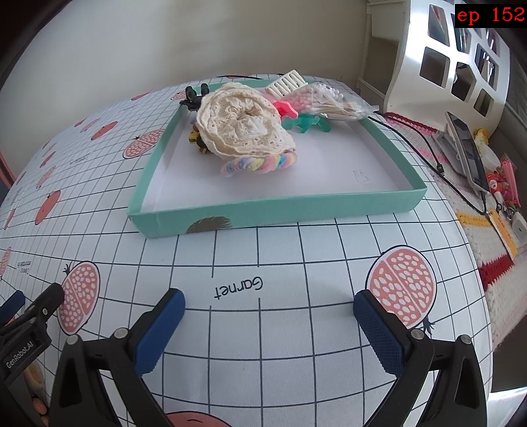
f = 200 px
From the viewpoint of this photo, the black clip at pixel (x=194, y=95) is 209 millimetres away.
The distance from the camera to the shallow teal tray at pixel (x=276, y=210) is 128 millimetres.
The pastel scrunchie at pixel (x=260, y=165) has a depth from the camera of 131 millimetres.
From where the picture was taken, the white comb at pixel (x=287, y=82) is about 211 millimetres away.
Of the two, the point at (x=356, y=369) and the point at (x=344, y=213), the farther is the point at (x=344, y=213).
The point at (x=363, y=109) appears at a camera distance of 181 millimetres.
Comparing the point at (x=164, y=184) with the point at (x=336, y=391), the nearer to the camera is the point at (x=336, y=391).
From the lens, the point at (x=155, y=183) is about 158 millimetres away.
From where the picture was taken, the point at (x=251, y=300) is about 115 millimetres away.
